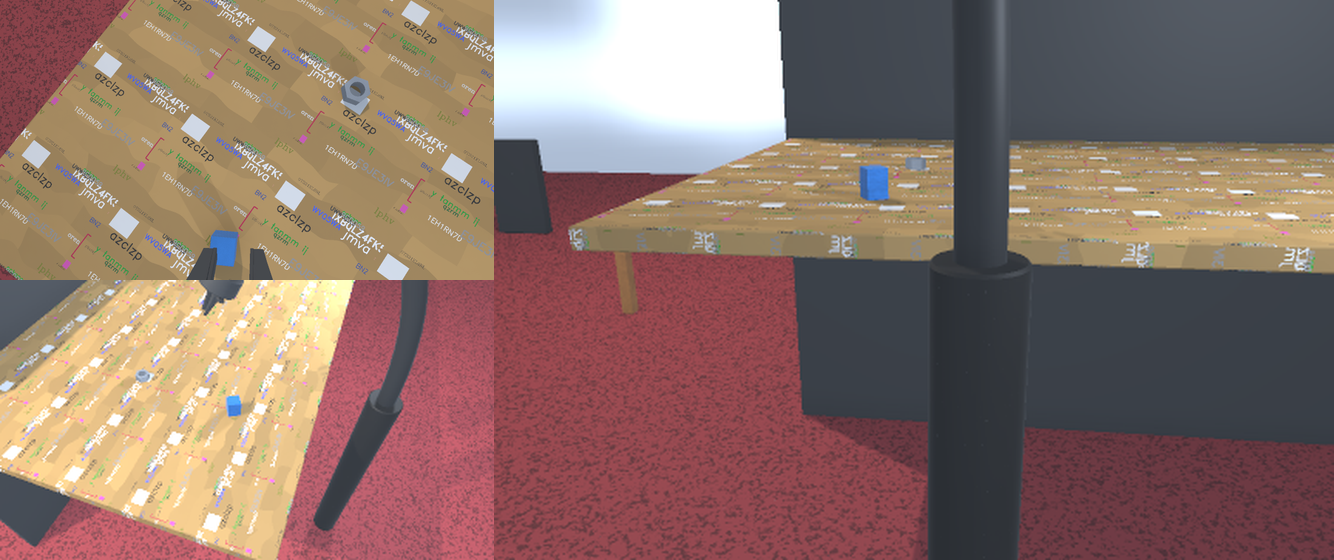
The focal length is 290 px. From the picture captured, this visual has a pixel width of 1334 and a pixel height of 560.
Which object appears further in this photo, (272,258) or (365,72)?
(365,72)

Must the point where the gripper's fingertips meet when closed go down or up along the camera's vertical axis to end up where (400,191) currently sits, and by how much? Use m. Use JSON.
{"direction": "down", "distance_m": 0.024}

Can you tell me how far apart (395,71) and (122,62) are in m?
0.39

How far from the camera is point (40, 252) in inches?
15.25

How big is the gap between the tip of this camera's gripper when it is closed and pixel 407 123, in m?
0.37

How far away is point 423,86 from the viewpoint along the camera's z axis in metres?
0.41

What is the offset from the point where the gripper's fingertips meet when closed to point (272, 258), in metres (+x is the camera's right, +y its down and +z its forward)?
(0.039, 0.110, 0.264)

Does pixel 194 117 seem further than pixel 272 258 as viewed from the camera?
Yes

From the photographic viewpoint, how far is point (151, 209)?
391mm

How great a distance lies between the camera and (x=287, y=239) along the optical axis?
38.1 cm

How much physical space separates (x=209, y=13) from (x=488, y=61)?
404 millimetres

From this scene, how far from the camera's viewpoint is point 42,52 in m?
1.22

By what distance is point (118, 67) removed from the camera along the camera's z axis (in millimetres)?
421

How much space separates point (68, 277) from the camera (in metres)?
0.38

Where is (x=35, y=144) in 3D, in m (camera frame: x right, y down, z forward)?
(-0.299, 0.005, 0.408)

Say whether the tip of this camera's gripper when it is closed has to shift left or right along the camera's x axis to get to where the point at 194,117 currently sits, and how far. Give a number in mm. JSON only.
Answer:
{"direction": "left", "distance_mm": 69}

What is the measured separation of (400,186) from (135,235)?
361mm

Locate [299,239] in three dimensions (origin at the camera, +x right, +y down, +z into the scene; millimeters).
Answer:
(70, 130, 381)

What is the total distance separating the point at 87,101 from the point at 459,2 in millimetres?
558

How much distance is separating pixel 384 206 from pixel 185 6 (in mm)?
400

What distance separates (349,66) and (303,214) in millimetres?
217

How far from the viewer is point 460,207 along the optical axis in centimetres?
38.1

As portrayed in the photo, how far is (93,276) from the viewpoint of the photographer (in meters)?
0.38

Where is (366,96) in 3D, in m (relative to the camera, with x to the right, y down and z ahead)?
(0.160, -0.059, 0.388)
